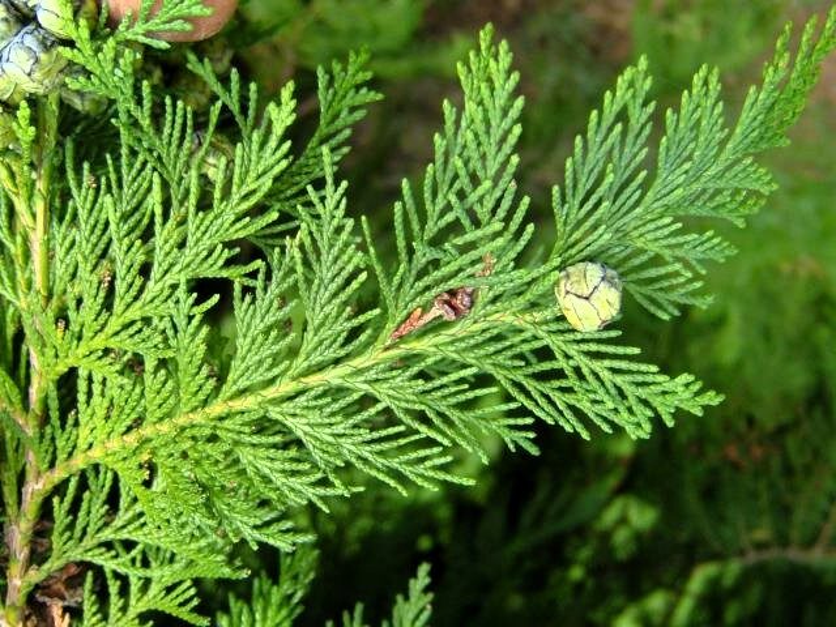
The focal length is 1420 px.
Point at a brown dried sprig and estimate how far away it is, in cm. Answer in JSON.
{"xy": [443, 306], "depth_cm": 21.1}
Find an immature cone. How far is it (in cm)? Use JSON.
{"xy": [589, 295], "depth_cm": 20.2}
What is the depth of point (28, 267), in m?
0.22
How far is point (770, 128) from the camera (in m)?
0.21
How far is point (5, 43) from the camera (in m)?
0.20
